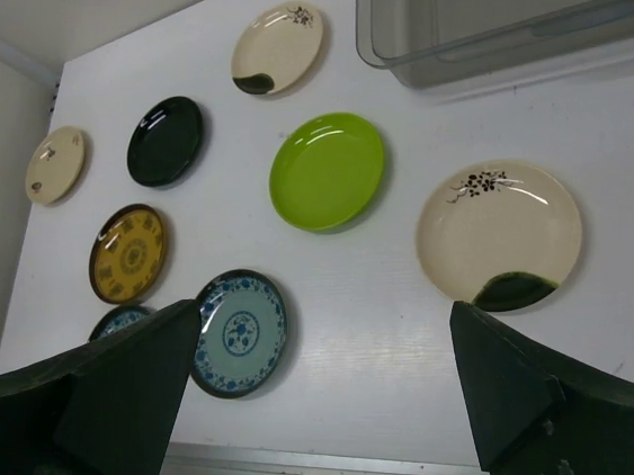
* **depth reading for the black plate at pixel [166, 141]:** 678 millimeters.
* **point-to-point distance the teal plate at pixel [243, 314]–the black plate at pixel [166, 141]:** 325 millimeters.
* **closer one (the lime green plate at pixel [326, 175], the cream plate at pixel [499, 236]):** The cream plate.
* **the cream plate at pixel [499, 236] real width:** 151 millimeters.
